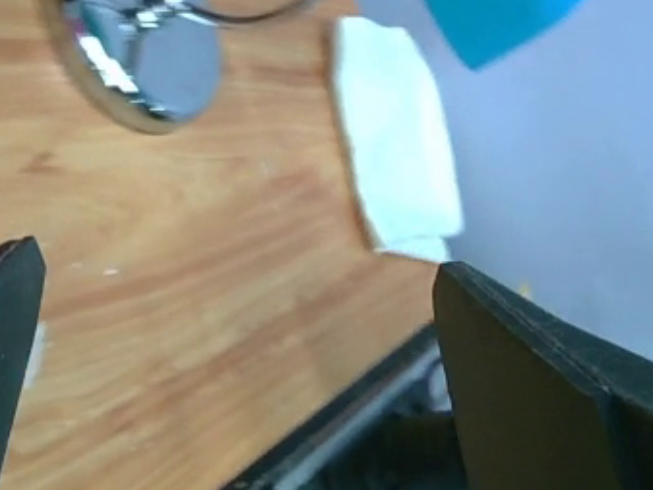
(1) Which is nearer to the camera, would you say: point [405, 210] or point [549, 339]?
Solution: Point [549, 339].
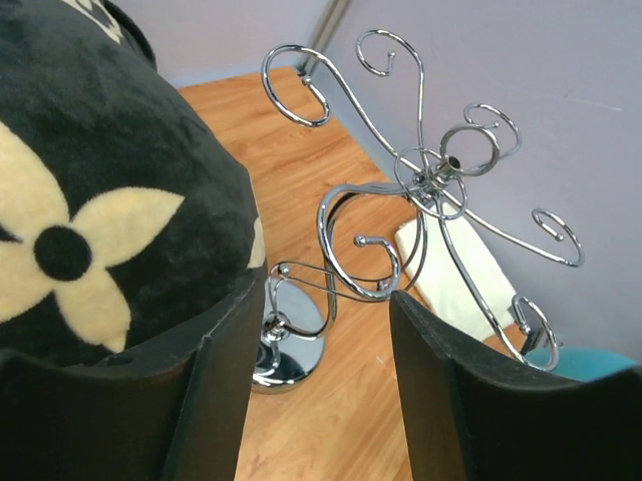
(2) Which is nearer to the camera, would you say: point [174, 433] or point [612, 86]?
Solution: Point [174, 433].
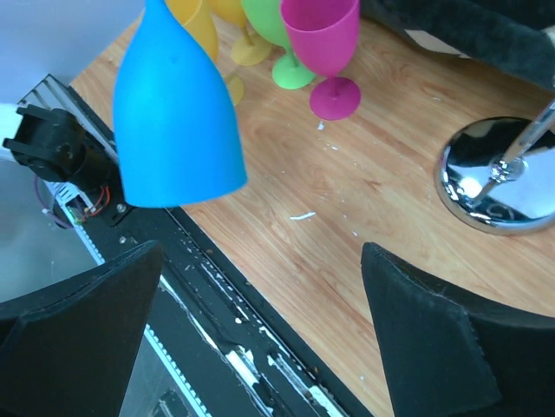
(3) Which is nearer to the camera, would you say: point [346, 148] or point [202, 174]?
Solution: Point [202, 174].
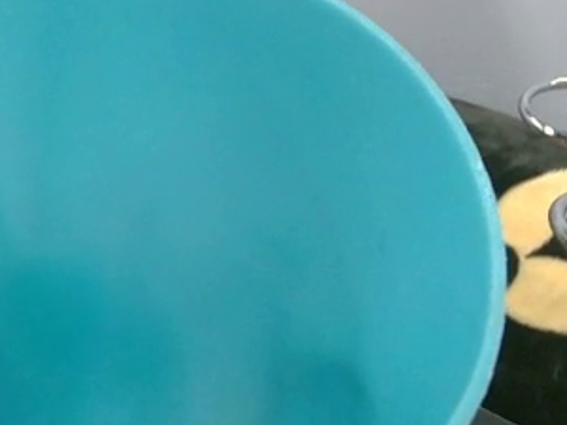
(4) Which is nearer to the camera, would you say: point [271, 125] or point [108, 407]?
Solution: Point [271, 125].
